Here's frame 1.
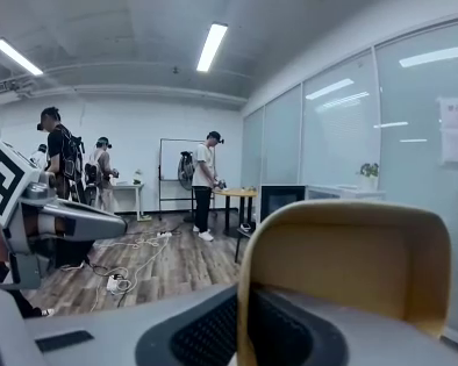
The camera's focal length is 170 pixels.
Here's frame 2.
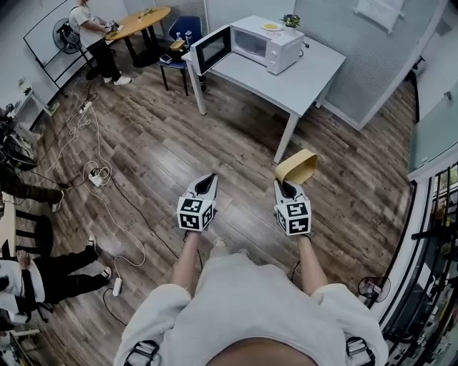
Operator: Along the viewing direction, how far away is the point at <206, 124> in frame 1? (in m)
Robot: 4.06 m
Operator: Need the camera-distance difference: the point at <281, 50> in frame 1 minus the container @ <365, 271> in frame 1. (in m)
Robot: 2.50 m
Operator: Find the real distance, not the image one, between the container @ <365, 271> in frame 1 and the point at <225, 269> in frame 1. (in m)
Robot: 1.93 m
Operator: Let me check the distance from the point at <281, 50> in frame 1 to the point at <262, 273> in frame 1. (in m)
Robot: 3.59 m
